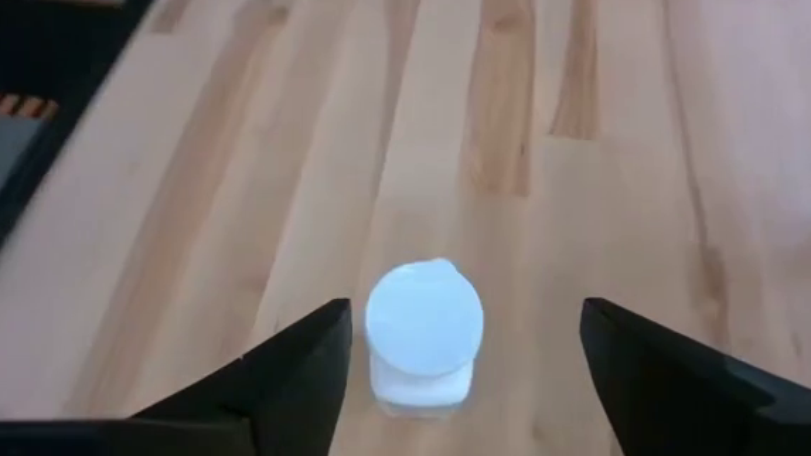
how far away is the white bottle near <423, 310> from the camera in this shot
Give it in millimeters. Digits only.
149
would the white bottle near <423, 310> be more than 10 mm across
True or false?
True
